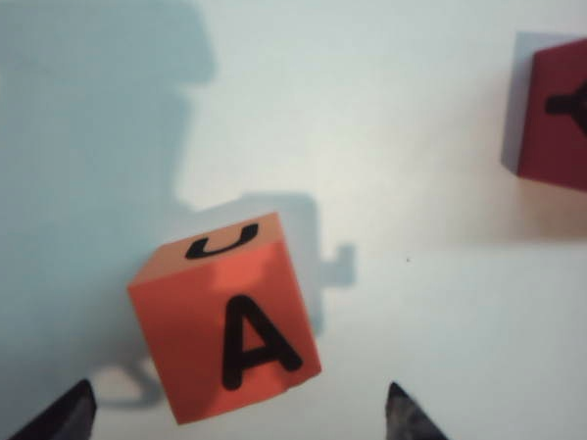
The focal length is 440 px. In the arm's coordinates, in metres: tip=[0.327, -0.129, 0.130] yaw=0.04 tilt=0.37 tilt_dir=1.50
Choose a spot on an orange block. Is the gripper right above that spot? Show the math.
Orange block: at (222, 317)
Spot straight below the gripper: (246, 315)
Error right in the image ≈ -0.008 m
Error up in the image ≈ -0.001 m
Image right, in the arm's axes = (cos(yaw), sin(yaw)) = (cos(0.04), sin(0.04)) = (0.999, 0.040)
Image up, in the arm's axes = (-sin(yaw), cos(yaw)) = (-0.040, 0.999)
Move = error right × image right + error up × image up = -0.008 × (0.999, 0.040) + (-0.001) × (-0.040, 0.999) = (-0.008, -0.001) m
Target = tip + move = (0.327, -0.129) + (-0.008, -0.001) = (0.319, -0.130) m
Distance to move = √((-0.008)² + (-0.001)²) = 0.008 m
Lined up (within 0.02 m)? 0.008 < 0.02, so yes
